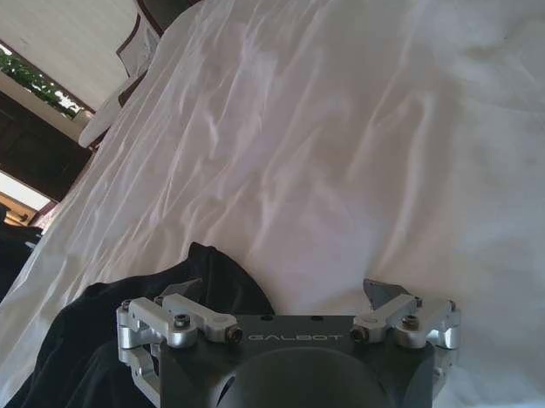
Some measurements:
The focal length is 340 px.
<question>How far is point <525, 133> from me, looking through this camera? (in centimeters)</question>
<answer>Roughly 18.6 cm from the viewpoint.</answer>
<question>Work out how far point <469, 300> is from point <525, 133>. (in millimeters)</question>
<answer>roughly 98 mm</answer>
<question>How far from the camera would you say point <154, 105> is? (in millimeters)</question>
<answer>Depth: 802 mm.</answer>
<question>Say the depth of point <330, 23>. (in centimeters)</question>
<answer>Around 40.9 cm.</answer>
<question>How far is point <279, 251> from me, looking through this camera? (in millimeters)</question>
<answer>Looks like 265 mm.</answer>
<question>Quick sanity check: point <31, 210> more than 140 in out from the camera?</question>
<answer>Yes</answer>
